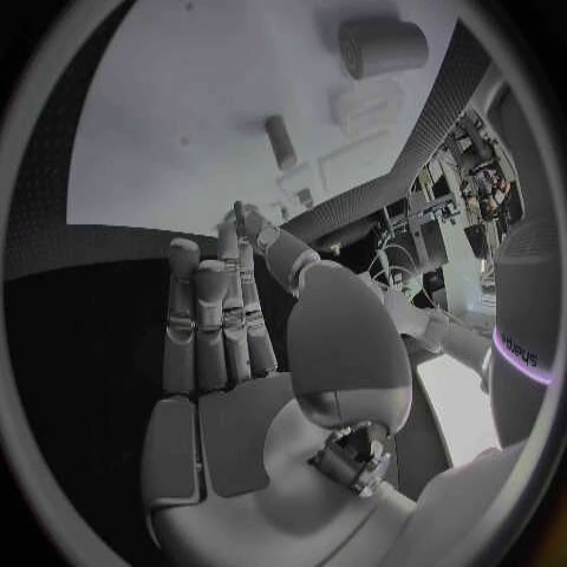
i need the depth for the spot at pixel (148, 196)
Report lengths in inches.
About 4.9 inches.
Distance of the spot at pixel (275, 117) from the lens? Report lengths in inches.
About 4.1 inches.
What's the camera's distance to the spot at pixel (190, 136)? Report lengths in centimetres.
About 9.0 centimetres.
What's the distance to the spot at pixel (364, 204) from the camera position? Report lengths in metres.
About 0.485 metres.
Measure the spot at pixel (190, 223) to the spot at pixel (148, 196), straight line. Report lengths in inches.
About 3.6 inches.
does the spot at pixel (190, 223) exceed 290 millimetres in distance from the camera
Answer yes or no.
No.
